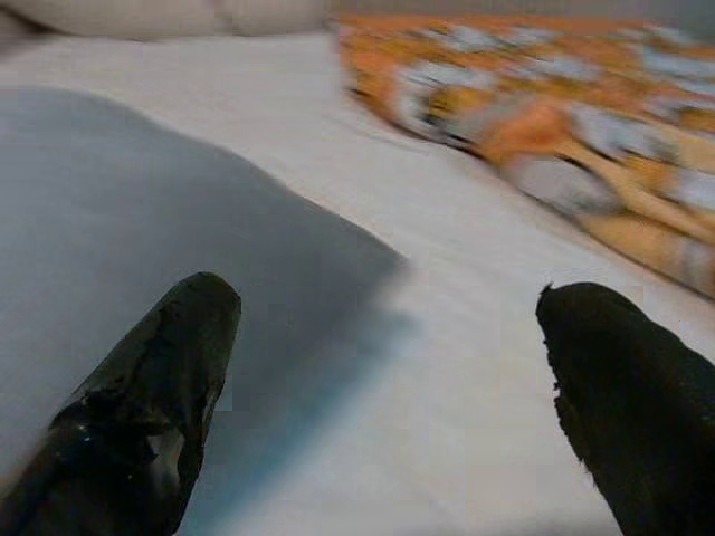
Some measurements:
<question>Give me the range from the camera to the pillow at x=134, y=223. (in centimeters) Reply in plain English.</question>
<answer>Measured from the camera, the pillow at x=134, y=223 is 23.3 centimeters away.</answer>
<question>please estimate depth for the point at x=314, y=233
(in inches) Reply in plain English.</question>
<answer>The point at x=314, y=233 is at a depth of 10.9 inches.</answer>
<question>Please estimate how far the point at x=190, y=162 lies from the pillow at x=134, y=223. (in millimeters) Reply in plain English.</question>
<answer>A straight line from the point at x=190, y=162 to the pillow at x=134, y=223 would be 58 millimeters long.</answer>
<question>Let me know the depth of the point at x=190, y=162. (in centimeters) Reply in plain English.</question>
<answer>The distance from the camera to the point at x=190, y=162 is 27.2 centimeters.</answer>
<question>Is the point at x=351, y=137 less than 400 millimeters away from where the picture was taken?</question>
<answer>no</answer>
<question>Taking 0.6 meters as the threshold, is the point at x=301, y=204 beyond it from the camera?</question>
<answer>no</answer>
